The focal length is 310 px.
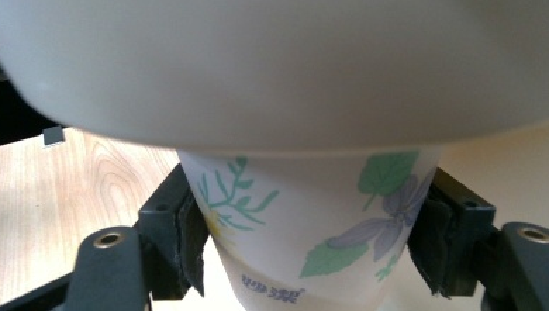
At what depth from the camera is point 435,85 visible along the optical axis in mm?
39

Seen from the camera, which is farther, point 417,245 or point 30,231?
point 30,231

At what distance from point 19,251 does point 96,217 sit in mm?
54

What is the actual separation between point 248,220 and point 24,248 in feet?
0.84

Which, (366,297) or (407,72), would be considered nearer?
(407,72)

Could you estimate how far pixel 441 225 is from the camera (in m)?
0.07

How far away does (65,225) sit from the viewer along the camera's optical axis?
0.25 metres

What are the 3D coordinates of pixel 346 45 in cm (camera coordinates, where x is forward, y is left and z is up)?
(3.7, -0.9, 1.3)

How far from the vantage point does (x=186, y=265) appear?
72 mm

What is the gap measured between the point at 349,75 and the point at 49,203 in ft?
1.05

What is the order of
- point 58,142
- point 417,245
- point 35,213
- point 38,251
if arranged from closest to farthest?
1. point 417,245
2. point 38,251
3. point 35,213
4. point 58,142

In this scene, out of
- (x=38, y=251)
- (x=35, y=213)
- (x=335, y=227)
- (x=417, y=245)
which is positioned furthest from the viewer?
(x=35, y=213)

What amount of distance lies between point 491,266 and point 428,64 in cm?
5.4

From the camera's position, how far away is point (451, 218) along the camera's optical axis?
7.2 centimetres

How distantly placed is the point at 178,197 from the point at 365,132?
0.165ft

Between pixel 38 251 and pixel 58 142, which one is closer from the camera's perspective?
pixel 38 251

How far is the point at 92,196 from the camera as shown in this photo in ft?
0.91

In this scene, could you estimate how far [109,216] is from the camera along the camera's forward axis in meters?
0.26

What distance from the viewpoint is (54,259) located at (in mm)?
221

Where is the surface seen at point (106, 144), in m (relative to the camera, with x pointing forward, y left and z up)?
(0.353, 0.194, 0.013)

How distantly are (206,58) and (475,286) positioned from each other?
81 millimetres

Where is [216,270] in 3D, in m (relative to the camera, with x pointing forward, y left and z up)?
(0.206, 0.039, -0.078)

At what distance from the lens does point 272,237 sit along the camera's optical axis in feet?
0.21
